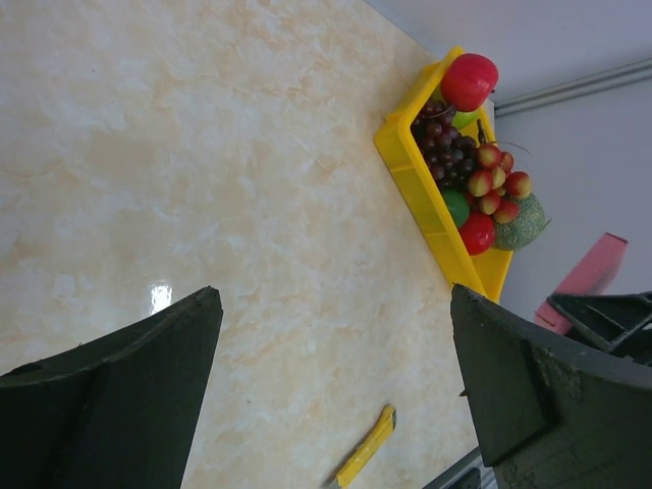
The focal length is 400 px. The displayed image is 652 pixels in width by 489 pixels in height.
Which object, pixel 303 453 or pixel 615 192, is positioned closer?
pixel 303 453

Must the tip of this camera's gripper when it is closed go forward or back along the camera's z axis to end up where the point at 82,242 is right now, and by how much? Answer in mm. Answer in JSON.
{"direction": "forward", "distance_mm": 136}

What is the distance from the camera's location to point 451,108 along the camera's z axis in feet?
1.870

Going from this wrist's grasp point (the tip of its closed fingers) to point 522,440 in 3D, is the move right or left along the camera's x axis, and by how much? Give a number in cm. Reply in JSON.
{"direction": "right", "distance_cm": 4.3}

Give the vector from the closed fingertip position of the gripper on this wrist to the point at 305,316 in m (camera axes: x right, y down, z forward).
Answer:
(-0.030, 0.060, 0.292)

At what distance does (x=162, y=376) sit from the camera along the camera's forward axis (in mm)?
98

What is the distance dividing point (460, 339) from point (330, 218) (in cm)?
35.2

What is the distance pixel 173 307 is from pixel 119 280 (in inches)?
8.57

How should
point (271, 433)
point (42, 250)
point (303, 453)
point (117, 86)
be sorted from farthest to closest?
point (303, 453)
point (271, 433)
point (117, 86)
point (42, 250)

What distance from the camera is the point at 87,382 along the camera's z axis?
6.9 centimetres

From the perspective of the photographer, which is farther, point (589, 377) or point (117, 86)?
point (117, 86)

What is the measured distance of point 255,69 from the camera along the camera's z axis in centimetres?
40.6

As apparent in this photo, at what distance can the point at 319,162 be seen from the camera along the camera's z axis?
468 mm

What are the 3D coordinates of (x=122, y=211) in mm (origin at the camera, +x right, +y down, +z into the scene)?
(-161, -26, 306)

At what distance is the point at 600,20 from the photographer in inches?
24.23

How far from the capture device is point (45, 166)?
0.888 ft

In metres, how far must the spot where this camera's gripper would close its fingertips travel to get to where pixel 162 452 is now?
0.074

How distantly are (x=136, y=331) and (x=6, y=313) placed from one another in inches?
8.78

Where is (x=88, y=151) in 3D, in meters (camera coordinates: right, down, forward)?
(-0.179, -0.069, 0.290)

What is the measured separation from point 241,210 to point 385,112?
0.293 m

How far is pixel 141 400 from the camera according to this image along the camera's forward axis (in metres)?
0.088

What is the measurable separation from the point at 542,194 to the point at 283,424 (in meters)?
0.749

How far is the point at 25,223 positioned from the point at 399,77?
20.44 inches

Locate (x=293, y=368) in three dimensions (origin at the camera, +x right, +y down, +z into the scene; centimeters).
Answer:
(-4.0, 13.2, 42.6)

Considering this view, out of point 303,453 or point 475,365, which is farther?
point 303,453

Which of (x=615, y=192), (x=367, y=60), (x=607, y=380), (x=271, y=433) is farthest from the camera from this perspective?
(x=615, y=192)

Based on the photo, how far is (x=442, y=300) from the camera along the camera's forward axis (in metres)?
0.664
